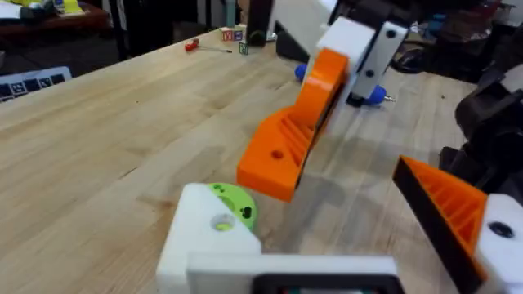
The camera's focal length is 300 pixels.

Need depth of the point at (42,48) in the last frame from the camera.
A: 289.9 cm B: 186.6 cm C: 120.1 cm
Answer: A
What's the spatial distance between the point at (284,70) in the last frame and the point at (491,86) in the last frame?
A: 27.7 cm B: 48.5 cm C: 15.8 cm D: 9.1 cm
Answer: B
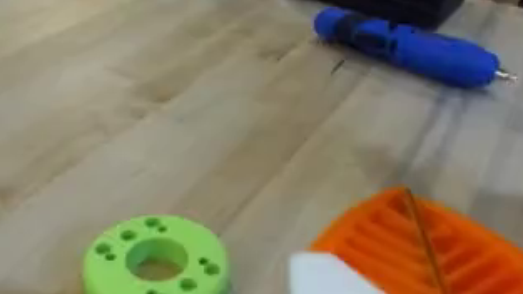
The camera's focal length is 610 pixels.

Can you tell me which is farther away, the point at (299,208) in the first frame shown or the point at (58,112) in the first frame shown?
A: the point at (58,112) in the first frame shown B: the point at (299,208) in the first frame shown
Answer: A
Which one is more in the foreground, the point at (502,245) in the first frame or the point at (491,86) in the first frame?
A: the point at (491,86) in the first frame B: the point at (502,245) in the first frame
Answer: B
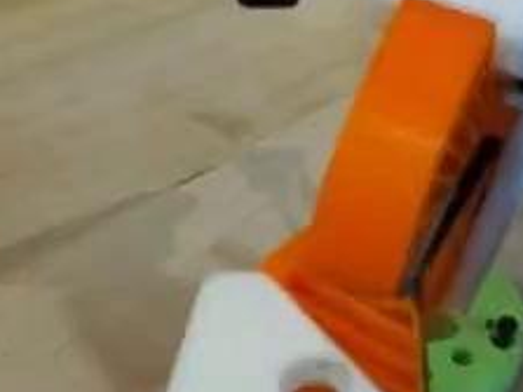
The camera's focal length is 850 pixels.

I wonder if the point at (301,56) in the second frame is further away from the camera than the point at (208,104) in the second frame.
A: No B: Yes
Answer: B
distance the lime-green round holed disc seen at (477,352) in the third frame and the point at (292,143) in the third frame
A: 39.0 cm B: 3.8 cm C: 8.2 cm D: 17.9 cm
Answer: D
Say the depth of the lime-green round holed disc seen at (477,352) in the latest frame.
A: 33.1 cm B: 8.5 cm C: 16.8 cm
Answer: A
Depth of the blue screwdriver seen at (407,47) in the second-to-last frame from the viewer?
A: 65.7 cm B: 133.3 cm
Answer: A
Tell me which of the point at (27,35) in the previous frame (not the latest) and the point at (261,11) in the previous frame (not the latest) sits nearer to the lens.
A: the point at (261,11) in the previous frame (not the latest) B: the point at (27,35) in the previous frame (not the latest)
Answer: B
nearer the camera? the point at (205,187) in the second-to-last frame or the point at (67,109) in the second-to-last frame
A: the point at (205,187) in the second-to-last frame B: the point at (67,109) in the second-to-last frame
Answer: A
